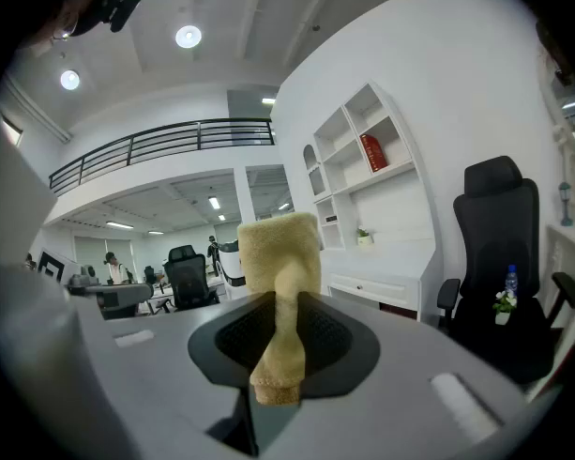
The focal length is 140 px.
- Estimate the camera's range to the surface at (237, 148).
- around 7.7 feet
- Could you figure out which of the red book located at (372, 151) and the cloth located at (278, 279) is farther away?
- the red book
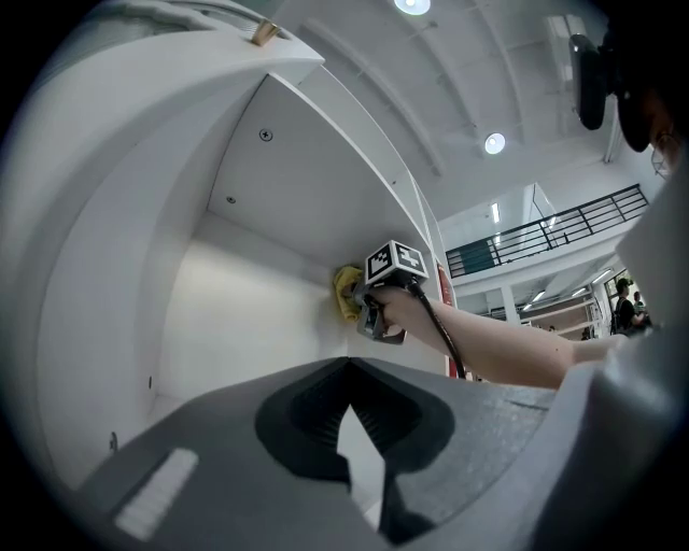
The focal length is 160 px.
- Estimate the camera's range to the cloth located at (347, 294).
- around 1.2 feet
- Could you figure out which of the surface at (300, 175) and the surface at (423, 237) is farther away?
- the surface at (423, 237)
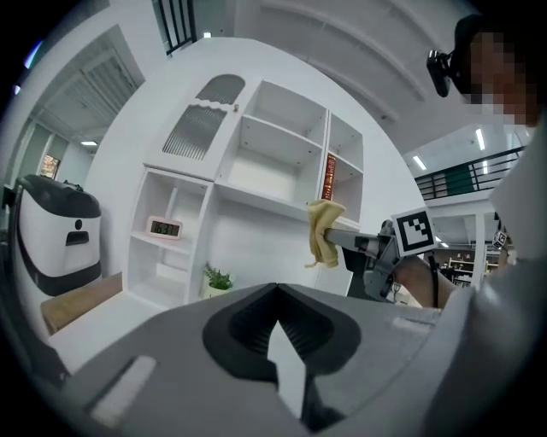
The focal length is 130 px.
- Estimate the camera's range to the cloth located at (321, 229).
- around 0.8 feet
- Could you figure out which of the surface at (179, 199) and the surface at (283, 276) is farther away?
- the surface at (283, 276)
